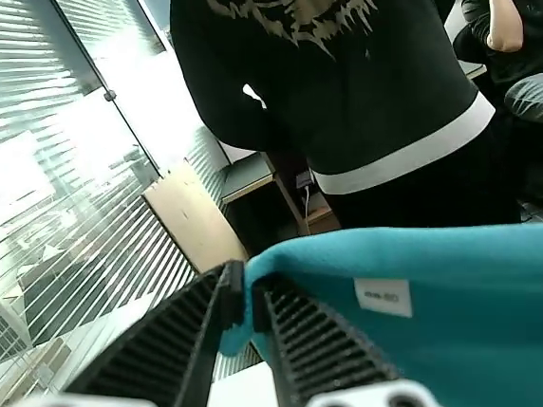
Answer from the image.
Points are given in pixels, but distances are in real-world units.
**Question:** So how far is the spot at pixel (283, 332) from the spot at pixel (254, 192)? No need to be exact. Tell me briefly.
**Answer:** Roughly 265 cm in a straight line.

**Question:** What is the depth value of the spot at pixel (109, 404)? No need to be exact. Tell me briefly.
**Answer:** About 7 cm.

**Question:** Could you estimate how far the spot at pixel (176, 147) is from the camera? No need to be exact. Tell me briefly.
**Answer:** Close to 224 cm.

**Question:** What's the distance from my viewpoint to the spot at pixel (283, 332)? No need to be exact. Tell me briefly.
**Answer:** Roughly 10 cm.

